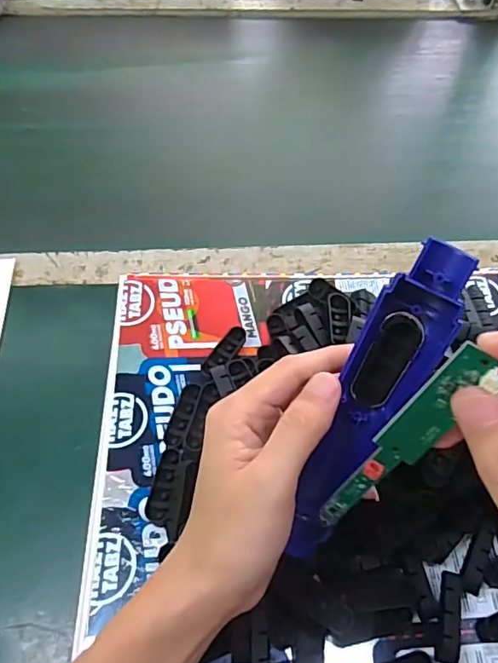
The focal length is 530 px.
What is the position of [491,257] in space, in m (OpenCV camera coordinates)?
(0.224, -0.068, 0.473)

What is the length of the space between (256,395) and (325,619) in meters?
0.135

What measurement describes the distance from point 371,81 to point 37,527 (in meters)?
0.699

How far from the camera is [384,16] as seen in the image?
0.711 meters

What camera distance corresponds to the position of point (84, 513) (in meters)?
0.359

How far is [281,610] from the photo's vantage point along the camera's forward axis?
0.312 meters

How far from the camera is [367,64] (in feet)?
2.413

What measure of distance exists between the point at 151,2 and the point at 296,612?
0.736 metres

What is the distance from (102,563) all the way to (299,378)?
0.178 meters

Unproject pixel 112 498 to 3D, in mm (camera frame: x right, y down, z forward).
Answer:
(-88, 109, 356)

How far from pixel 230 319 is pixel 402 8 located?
56.8cm

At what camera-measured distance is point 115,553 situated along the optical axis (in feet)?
1.111

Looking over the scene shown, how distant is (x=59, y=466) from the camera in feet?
1.239

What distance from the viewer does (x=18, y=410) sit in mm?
401

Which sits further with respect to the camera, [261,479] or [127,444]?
[127,444]

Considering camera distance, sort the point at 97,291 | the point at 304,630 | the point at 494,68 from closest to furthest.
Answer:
the point at 304,630 < the point at 97,291 < the point at 494,68

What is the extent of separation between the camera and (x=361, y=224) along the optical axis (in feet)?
2.618

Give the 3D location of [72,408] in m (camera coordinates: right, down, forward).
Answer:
(-0.128, 0.056, 0.399)

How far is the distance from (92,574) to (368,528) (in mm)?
171

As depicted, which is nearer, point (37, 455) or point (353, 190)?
point (37, 455)

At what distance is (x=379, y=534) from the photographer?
0.320 meters

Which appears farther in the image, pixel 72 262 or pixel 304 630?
pixel 72 262

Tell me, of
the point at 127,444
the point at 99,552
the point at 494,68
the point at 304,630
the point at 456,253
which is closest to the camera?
the point at 456,253
